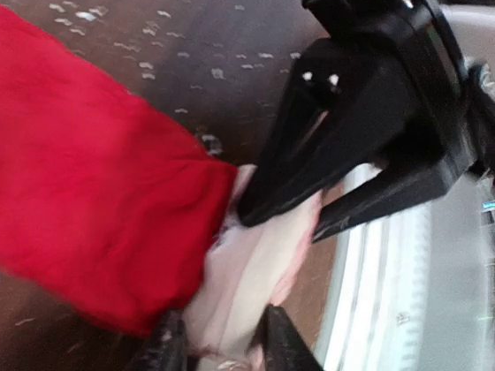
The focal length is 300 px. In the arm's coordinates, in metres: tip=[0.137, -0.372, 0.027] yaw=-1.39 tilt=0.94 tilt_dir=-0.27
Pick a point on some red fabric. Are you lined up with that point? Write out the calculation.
Red fabric: at (59, 176)
Where the gripper would land if it went straight down: (223, 319)
Offset right in the picture ~ -0.059 m
Offset up in the picture ~ 0.046 m
Picture right, in the arm's axes = (cos(yaw), sin(yaw)) = (cos(-1.39), sin(-1.39)) = (0.180, -0.984)
Picture up, in the arm's axes = (-sin(yaw), cos(yaw)) = (0.984, 0.180)
Move = offset right * picture right + offset up * picture up = -0.059 * (0.180, -0.984) + 0.046 * (0.984, 0.180) = (0.035, 0.066) m
New position = tip + move = (0.137, -0.372) + (0.035, 0.066) = (0.172, -0.306) m
Length of the move = sqrt(0.035**2 + 0.066**2) = 0.075 m
Lined up (within 0.02 m)? 0.075 >= 0.02, so no
